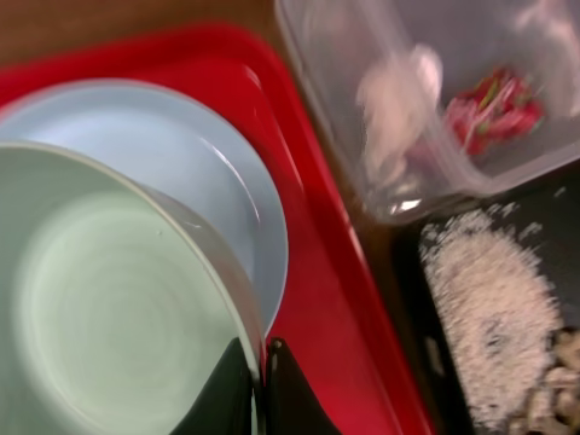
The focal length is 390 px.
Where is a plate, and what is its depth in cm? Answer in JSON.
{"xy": [133, 125], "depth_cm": 22.8}
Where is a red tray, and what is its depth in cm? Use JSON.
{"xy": [208, 61], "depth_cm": 25.2}
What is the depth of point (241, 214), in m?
0.235
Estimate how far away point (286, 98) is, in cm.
24.7
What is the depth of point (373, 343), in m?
0.243
